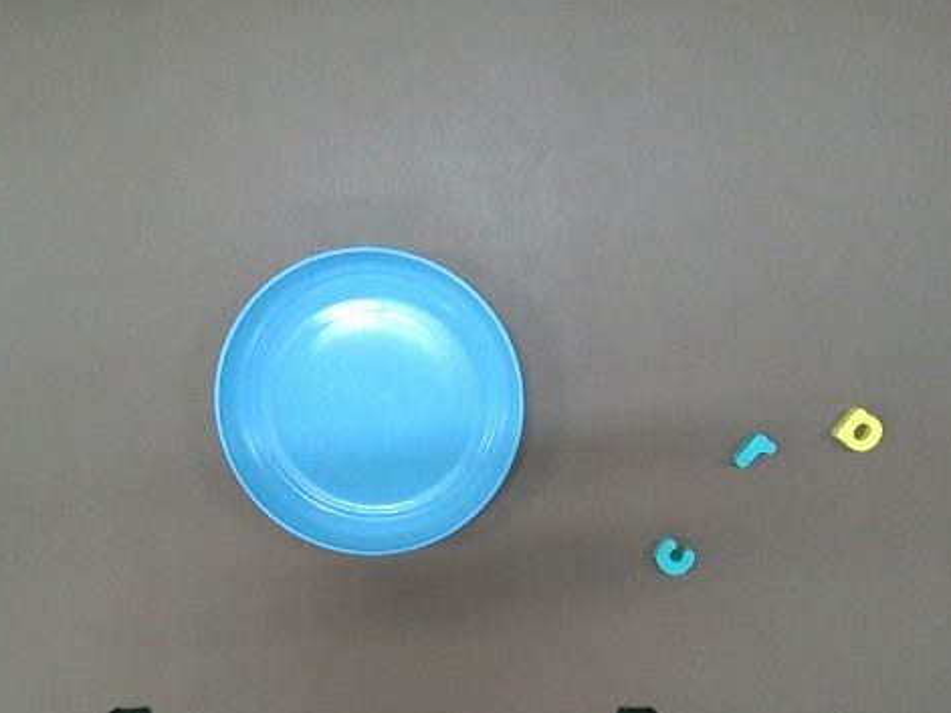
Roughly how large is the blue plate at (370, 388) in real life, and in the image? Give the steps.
Actual size ≈ 19.6 cm
Edge pixels: (259, 291), (478, 509)
Size in the image = √((478 - 259)² + (509 - 291)²) = 309 px
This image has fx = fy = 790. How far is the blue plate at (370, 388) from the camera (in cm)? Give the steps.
Depth = focal length · actual size / size in the image = 790 · 19.6 / 309 = 50.1 cm
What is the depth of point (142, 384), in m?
0.527
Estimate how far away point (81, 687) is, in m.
0.564
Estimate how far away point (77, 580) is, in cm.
55.1
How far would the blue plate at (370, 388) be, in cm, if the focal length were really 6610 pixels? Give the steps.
Depth = focal length · actual size / size in the image = 6610 · 19.6 / 309 = 419.3 cm
